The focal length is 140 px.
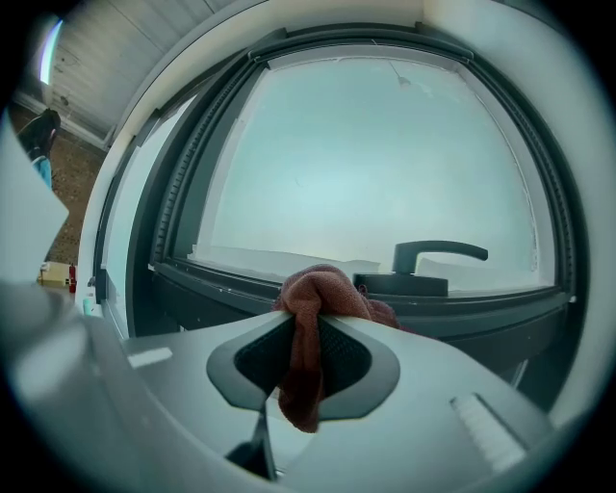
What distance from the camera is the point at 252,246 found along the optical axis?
23.8cm

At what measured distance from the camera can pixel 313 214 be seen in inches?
8.66

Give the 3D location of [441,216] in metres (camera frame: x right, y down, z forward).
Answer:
(0.202, -0.042, 0.172)

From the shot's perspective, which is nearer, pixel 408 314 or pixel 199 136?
pixel 408 314

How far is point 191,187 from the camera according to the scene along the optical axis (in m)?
0.245

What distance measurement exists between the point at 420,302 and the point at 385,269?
0.067 meters

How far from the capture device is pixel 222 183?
28.4 cm

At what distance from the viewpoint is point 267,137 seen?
276 mm

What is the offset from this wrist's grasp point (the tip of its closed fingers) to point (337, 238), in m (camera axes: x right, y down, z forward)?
(0.050, -0.062, 0.099)

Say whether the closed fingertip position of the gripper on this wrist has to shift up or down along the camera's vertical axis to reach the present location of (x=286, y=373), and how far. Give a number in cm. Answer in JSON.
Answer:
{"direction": "down", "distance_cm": 4.4}

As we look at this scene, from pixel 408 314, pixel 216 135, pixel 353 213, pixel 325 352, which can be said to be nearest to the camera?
pixel 325 352

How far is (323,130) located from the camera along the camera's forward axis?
24.3cm

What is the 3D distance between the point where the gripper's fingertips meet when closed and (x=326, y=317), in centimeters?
2.6

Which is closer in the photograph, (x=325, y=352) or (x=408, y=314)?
(x=325, y=352)

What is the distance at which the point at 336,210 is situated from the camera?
8.35 inches

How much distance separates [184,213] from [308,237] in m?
0.256

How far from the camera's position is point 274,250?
0.226m

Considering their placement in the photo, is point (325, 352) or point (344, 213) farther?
point (344, 213)

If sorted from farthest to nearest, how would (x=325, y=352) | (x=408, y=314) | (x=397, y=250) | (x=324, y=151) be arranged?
(x=324, y=151) → (x=397, y=250) → (x=408, y=314) → (x=325, y=352)

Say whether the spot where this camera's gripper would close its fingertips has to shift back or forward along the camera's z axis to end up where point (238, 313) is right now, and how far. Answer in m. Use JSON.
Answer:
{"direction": "forward", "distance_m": 0.039}

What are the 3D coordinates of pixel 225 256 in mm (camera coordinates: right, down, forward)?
(-151, 23, 249)

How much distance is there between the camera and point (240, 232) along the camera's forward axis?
0.818 ft

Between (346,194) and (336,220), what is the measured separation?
0.146ft

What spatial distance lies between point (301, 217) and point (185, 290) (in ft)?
0.687

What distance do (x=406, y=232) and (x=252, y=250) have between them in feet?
0.787

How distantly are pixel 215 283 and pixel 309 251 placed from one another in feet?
0.445

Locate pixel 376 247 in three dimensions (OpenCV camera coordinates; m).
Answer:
(0.096, 0.005, 0.190)
